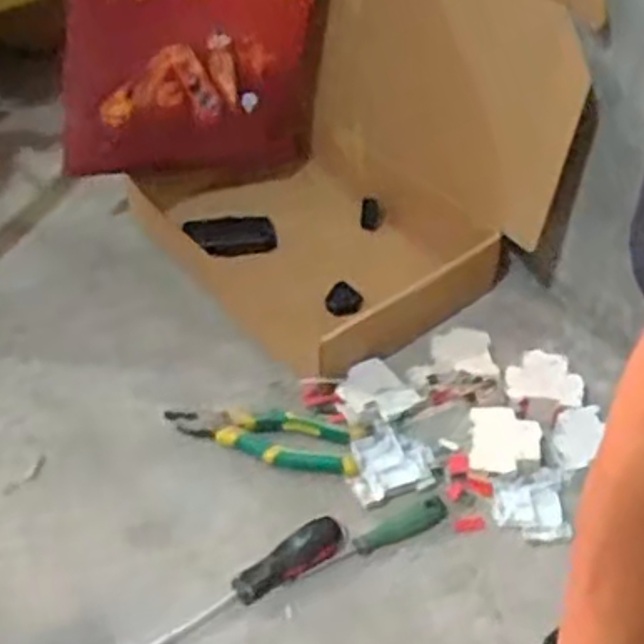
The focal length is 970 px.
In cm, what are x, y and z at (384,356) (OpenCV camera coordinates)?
(6.6, 3.6, 102.1)

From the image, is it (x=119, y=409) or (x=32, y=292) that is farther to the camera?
(x=32, y=292)

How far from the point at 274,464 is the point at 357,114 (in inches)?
18.10

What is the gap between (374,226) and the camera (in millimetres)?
1202

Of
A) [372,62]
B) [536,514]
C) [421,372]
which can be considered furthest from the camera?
[372,62]

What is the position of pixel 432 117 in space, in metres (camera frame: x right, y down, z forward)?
(0.133, -0.246, 1.159)

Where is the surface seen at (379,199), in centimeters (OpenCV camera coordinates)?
(7.2, -15.3, 120.3)

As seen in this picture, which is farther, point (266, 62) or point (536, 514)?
point (266, 62)

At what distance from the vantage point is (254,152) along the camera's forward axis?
4.067 feet

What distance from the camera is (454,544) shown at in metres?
0.888

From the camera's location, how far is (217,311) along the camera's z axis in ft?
3.690

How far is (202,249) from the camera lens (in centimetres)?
116.3

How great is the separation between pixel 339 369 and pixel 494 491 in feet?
0.656

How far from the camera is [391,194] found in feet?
3.953

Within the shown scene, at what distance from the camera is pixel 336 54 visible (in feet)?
3.700

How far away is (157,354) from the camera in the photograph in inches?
41.13

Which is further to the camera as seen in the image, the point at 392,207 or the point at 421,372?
the point at 392,207

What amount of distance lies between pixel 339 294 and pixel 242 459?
9.79 inches

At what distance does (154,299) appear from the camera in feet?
3.575

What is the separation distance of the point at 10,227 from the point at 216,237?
250mm

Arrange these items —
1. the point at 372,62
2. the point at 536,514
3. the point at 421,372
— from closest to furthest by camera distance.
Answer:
the point at 536,514 < the point at 421,372 < the point at 372,62

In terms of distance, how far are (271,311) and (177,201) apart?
0.204m

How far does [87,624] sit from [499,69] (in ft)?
2.483
